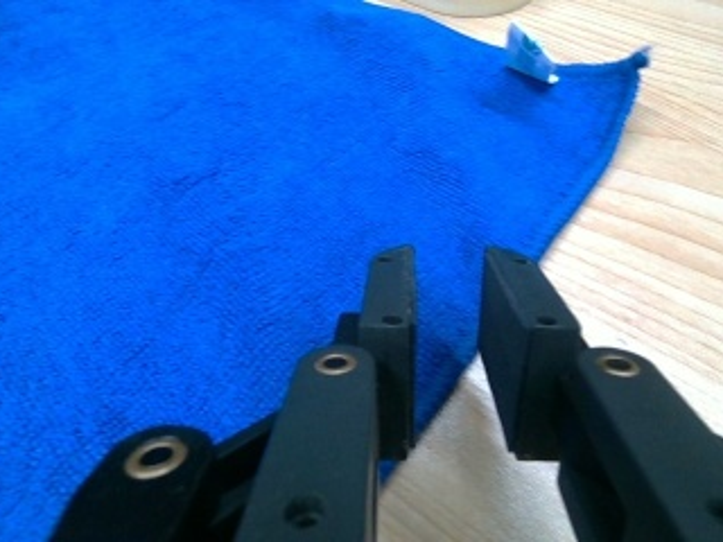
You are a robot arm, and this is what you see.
Tell me the distance from the viewpoint to the small white tag located at column 527, row 55. Round it.
~18 cm
